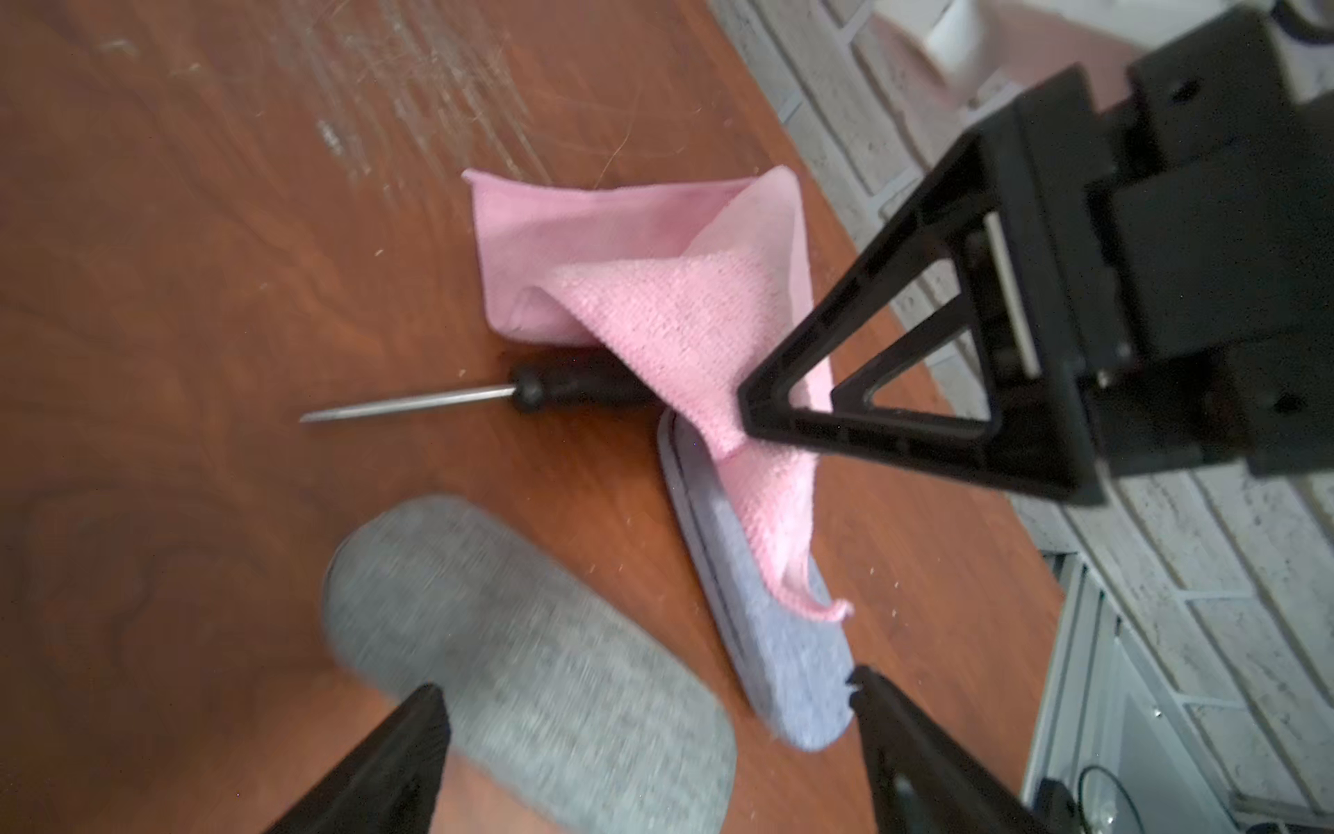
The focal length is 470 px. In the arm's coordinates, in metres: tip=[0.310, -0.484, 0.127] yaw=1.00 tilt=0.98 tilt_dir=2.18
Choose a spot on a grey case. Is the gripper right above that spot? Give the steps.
Grey case: pixel (520, 650)
Spot straight below the gripper: (548, 666)
Offset right in the picture ≈ -0.010 m
Offset up in the picture ≈ 0.004 m
Picture right, in the arm's axes = (cos(yaw), sin(yaw)) = (cos(1.00), sin(1.00)) = (0.540, 0.841)
Picture up, in the arm's axes = (-sin(yaw), cos(yaw)) = (-0.841, 0.540)
Move = offset right × picture right + offset up × picture up = -0.010 × (0.540, 0.841) + 0.004 × (-0.841, 0.540) = (-0.009, -0.006) m
New position = tip + move = (0.310, -0.484) + (-0.009, -0.006) = (0.301, -0.490) m
Distance to move = √((-0.009)² + (-0.006)²) = 0.011 m
Lined up (within 0.02 m)? 0.011 < 0.02, so yes
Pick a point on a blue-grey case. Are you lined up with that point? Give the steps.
Blue-grey case: pixel (766, 636)
Spot straight below the gripper: (548, 666)
Offset right in the picture ≈ 0.101 m
Offset up in the picture ≈ 0.008 m
Picture right, in the arm's axes = (cos(yaw), sin(yaw)) = (cos(1.00), sin(1.00)) = (0.540, 0.841)
Picture up, in the arm's axes = (-sin(yaw), cos(yaw)) = (-0.841, 0.540)
Move = offset right × picture right + offset up × picture up = 0.101 × (0.540, 0.841) + 0.008 × (-0.841, 0.540) = (0.048, 0.089) m
New position = tip + move = (0.310, -0.484) + (0.048, 0.089) = (0.358, -0.395) m
Distance to move = √(0.048² + 0.089²) = 0.101 m
Lined up (within 0.02 m)? 0.101 ≥ 0.02, so no
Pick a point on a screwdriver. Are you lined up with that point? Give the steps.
Screwdriver: pixel (432, 401)
Spot straight below the gripper: (548, 666)
Offset right in the picture ≈ -0.049 m
Offset up in the picture ≈ 0.091 m
Picture right, in the arm's axes = (cos(yaw), sin(yaw)) = (cos(1.00), sin(1.00)) = (0.540, 0.841)
Picture up, in the arm's axes = (-sin(yaw), cos(yaw)) = (-0.841, 0.540)
Move = offset right × picture right + offset up × picture up = -0.049 × (0.540, 0.841) + 0.091 × (-0.841, 0.540) = (-0.103, 0.008) m
New position = tip + move = (0.310, -0.484) + (-0.103, 0.008) = (0.207, -0.476) m
Distance to move = √((-0.103)² + 0.008²) = 0.103 m
Lined up (within 0.02 m)? 0.103 ≥ 0.02, so no
